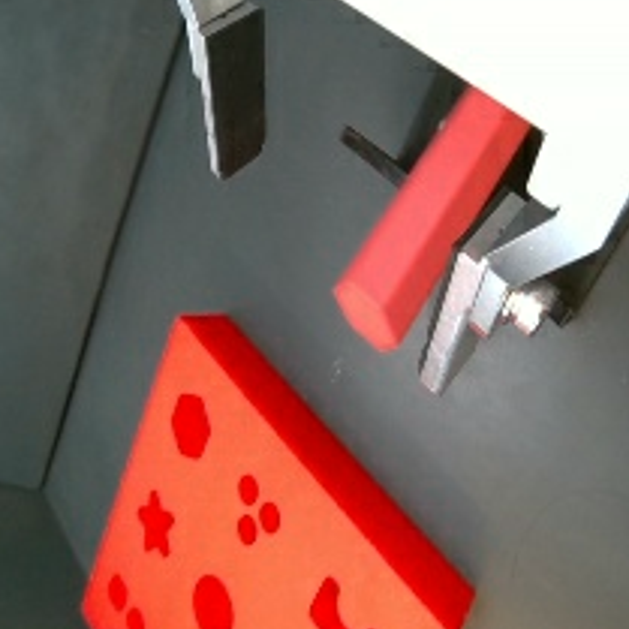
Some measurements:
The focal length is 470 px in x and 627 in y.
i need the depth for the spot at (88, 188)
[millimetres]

408 millimetres

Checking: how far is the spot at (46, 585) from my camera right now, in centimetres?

45 centimetres

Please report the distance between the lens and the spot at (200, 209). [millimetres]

382 millimetres

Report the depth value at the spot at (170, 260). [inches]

16 inches

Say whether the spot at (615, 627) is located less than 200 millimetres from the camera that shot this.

no

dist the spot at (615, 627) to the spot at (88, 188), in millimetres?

440 millimetres

